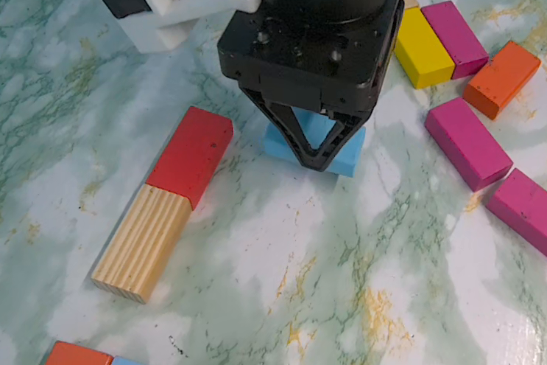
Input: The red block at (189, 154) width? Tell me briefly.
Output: Approximately 34 mm.
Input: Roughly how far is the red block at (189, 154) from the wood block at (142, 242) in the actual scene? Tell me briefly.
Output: 61 mm
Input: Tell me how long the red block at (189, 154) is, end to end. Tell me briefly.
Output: It's 57 mm long.
